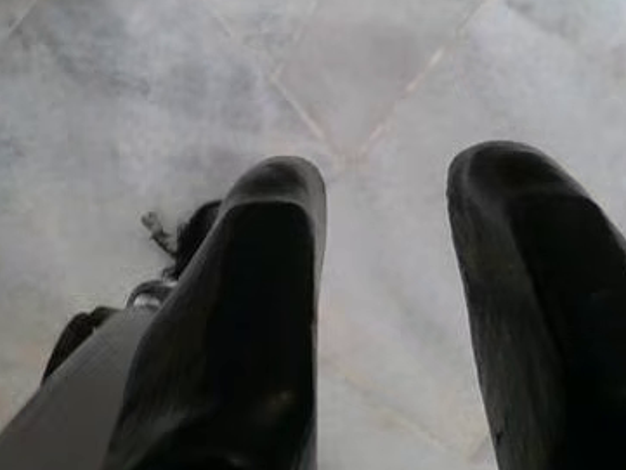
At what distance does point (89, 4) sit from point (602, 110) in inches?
18.81

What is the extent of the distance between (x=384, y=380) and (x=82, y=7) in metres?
0.434

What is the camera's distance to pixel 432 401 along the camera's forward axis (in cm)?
66.9

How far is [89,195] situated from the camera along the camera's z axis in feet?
1.999

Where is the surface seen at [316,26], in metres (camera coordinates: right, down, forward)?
(0.003, -0.187, 0.608)

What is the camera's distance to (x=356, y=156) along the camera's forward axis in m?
0.629

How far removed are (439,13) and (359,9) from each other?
0.241 ft

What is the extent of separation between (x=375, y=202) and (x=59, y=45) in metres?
0.314

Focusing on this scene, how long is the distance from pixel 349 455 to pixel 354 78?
1.148 ft

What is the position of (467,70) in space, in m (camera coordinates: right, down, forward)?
(0.141, -0.151, 0.627)

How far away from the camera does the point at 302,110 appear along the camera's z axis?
24.31 inches

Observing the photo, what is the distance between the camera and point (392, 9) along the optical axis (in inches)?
24.11

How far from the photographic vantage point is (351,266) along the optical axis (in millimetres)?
643

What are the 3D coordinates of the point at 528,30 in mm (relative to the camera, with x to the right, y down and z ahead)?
(198, -189, 628)

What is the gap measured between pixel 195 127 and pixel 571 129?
34.7cm

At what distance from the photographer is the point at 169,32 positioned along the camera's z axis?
595 mm

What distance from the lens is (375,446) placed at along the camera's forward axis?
0.671 metres

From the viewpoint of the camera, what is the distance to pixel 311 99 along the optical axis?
617 millimetres
